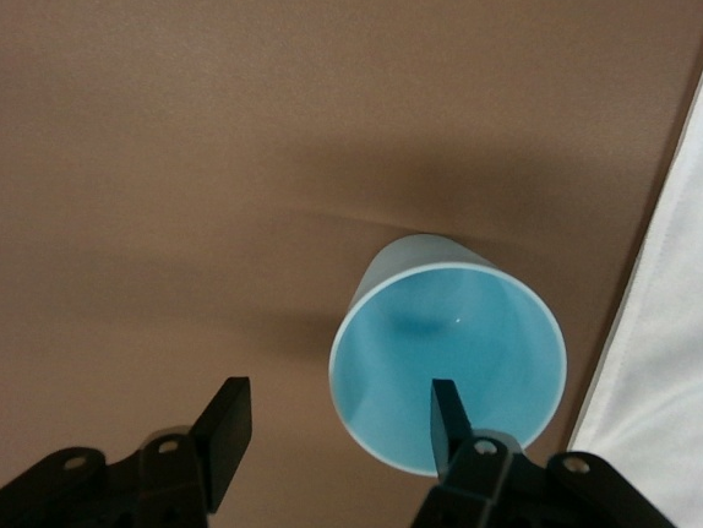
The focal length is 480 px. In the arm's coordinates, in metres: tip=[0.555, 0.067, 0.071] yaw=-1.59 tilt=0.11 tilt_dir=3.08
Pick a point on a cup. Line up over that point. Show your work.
Cup: at (434, 313)
Going straight down, the gripper lands at: (339, 418)
Offset right in the image: about 0.043 m
Offset up in the image: about 0.011 m
Image right, in the arm's axes = (cos(yaw), sin(yaw)) = (cos(-1.59), sin(-1.59)) = (-0.019, -1.000)
Image up, in the arm's axes = (-sin(yaw), cos(yaw)) = (1.000, -0.019)
Move = offset right * image right + offset up * image up = 0.043 * (-0.019, -1.000) + 0.011 * (1.000, -0.019) = (0.010, -0.043) m
Goal = tip + move = (0.555, 0.067) + (0.010, -0.043) = (0.565, 0.024) m
Length of the move = sqrt(0.010^2 + (-0.043)^2) = 0.044 m
Lined up before the move (within 0.02 m)? 0.044 >= 0.02, so no
